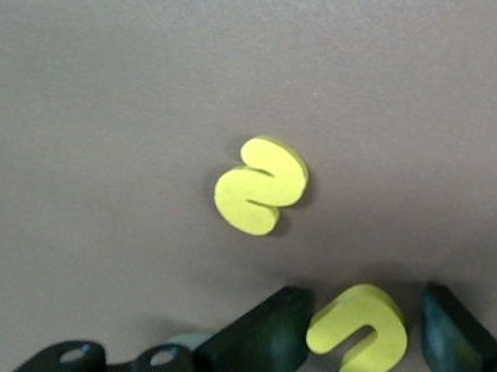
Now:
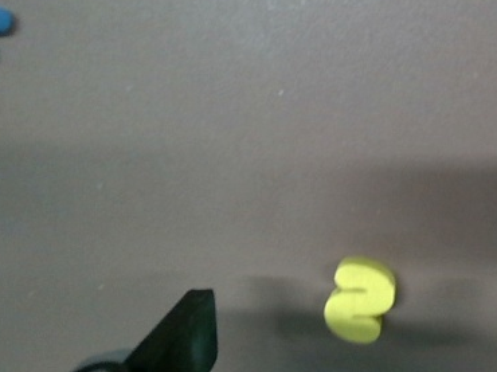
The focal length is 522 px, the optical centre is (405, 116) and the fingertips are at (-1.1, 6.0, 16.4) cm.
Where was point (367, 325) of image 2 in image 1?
[261, 214]
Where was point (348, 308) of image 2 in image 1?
[245, 189]
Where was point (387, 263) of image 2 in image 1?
[304, 157]
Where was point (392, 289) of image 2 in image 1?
[303, 182]
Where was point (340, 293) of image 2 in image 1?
[243, 169]
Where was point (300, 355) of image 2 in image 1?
[177, 224]
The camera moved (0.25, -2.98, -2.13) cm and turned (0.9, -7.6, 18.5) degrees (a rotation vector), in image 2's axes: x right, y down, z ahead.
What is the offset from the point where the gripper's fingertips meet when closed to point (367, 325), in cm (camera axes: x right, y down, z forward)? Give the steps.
Same point in image 1: (261, 214)
Lens distortion: small
Without the rotation = (261, 214) rotated by (-0.9, 7.6, -18.5) degrees = (370, 249)
Parallax in y = 249 − 325 = -76 px
Pixels from centre = 249 − 116 = 133 px
Depth = (focal length × move down − pixels from centre × move ahead) / parallax = (522 × (-2.98) − 133 × (-2.13)) / (-76) = (-1555.56 − (-283.29)) / (-76) = -1272.27 / (-76) = 16.7 cm
Right of the camera = (x − centre x) × depth / focal length = (367 − 405) × 16.7 / 522 = -1.2 cm
Down from the camera = (y − centre y) × depth / focal length = (325 − 116) × 16.7 / 522 = 6.7 cm
Offset = (right, down, depth) − fingertips = (-1.2, 6.7, 16.7) − (-1.1, 6.0, 16.4) = (-0.1, 0.7, 0.3) cm
Between the fingers? yes
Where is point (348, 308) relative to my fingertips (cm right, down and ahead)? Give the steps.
Same point in image 1: (245, 189)
Lens distortion: small
Without the rotation = (245, 189) rotated by (-0.9, 7.6, -18.5) degrees = (348, 230)
Parallax in y = 230 − 308 = -78 px
Pixels from centre = 230 − 116 = 114 px
Depth = (focal length × move down − pixels from centre × move ahead) / parallax = (522 × (-2.98) − 114 × (-2.13)) / (-78) = (-1555.56 − (-242.82)) / (-78) = -1312.74 / (-78) = 16.8 cm
Right of the camera = (x − centre x) × depth / focal length = (348 − 405) × 16.8 / 522 = -1.8 cm
Down from the camera = (y − centre y) × depth / focal length = (308 − 116) × 16.8 / 522 = 6.2 cm
Offset = (right, down, depth) − fingertips = (-1.8, 6.2, 16.8) − (-1.1, 6.0, 16.4) = (-0.7, 0.2, 0.4) cm
Between the fingers? yes
